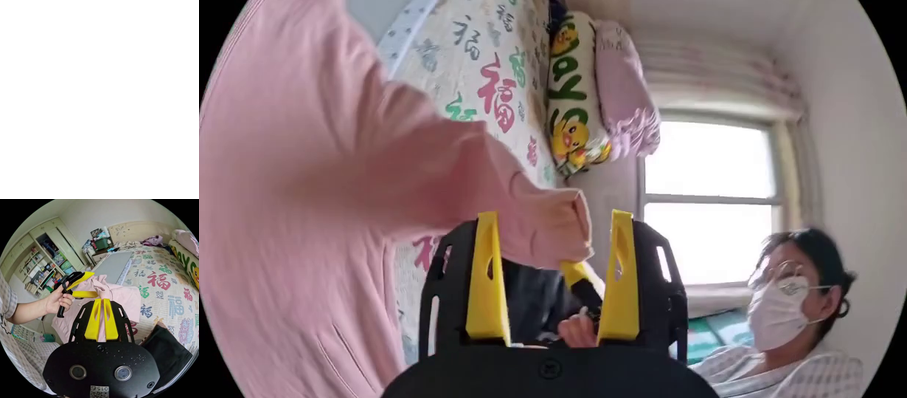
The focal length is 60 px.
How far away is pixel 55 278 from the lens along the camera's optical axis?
2.398 m

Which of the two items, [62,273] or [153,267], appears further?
[62,273]

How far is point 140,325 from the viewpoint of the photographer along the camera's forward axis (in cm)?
32.7

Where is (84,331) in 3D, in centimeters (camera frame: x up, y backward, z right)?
(-3.7, -6.3, -1.8)

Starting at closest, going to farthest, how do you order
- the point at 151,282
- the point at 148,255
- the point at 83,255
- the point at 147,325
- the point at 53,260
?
the point at 147,325 < the point at 151,282 < the point at 148,255 < the point at 53,260 < the point at 83,255

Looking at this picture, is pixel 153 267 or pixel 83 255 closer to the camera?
pixel 153 267

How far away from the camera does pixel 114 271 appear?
810 millimetres

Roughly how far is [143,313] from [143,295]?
16.4 centimetres

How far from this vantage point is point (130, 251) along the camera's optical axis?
3.401ft

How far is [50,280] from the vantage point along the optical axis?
2.271m

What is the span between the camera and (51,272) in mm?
2032

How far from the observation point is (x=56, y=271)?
7.392 feet

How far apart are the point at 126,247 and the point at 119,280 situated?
129.3 centimetres

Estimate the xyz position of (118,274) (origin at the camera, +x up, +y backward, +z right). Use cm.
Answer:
(30.5, -73.2, 23.9)

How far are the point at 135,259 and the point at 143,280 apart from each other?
571 millimetres

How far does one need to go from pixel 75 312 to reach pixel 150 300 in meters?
0.695

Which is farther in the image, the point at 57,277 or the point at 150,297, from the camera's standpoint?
the point at 57,277

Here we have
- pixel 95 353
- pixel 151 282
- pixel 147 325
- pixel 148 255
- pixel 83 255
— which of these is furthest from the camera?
pixel 83 255

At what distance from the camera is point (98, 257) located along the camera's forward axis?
189.9 centimetres

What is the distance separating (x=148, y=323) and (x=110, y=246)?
8.034ft

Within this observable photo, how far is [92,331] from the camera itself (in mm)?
64

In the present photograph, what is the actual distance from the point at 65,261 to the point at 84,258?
38.30 inches

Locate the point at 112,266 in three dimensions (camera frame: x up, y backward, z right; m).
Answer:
(0.512, -0.916, 0.207)
